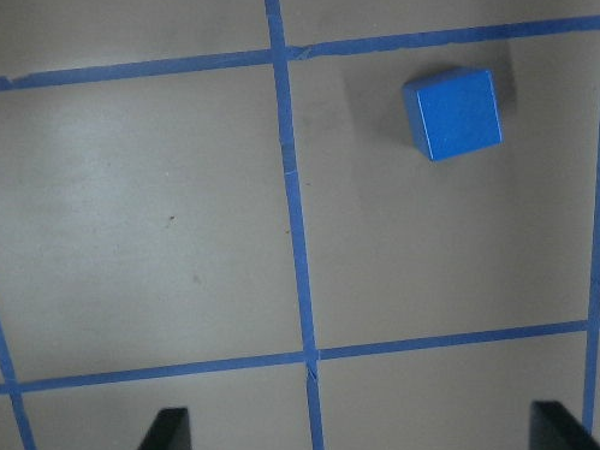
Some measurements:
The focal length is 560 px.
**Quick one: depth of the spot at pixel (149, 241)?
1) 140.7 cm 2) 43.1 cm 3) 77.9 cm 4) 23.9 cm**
2)

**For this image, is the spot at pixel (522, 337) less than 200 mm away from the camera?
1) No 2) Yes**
1)

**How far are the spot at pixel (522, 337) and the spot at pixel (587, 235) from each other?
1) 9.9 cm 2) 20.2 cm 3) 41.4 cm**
1)

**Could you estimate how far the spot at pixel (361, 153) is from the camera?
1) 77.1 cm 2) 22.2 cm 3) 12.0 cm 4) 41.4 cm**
4)

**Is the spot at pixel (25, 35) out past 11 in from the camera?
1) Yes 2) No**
1)

